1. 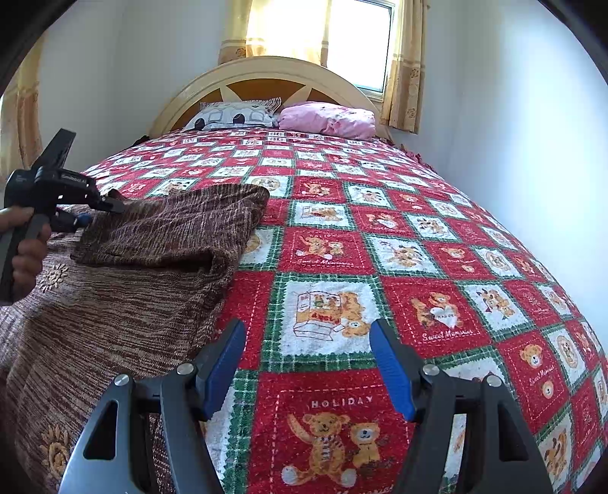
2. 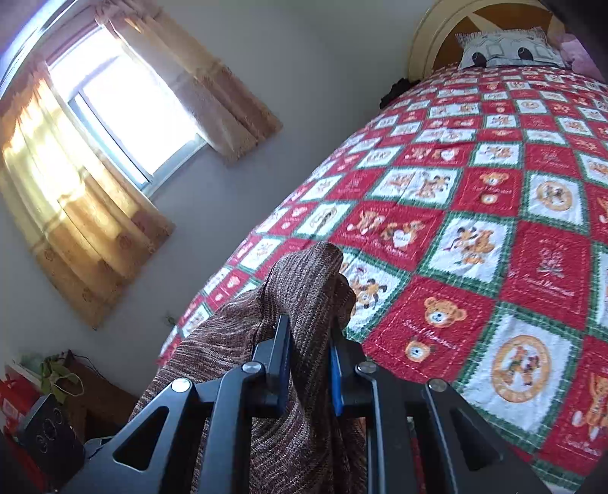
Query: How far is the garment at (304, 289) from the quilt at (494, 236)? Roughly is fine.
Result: approximately 200 millimeters
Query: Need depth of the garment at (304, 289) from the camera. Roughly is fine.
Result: approximately 117 millimeters
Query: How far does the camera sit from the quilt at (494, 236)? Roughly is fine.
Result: approximately 176 millimeters
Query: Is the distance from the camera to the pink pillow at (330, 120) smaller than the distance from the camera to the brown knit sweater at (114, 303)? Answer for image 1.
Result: no
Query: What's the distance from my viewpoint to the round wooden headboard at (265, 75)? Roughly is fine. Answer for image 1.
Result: approximately 1222 millimeters
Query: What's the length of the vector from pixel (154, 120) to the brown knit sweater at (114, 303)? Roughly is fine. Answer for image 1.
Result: approximately 2030 millimeters
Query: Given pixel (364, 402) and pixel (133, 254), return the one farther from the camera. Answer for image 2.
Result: pixel (133, 254)
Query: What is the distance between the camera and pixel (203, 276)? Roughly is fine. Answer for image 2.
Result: approximately 1248 millimeters
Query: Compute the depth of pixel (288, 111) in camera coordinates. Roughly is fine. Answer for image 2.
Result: approximately 1242 millimeters
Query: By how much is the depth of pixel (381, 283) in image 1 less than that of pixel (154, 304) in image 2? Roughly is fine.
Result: 925 millimeters
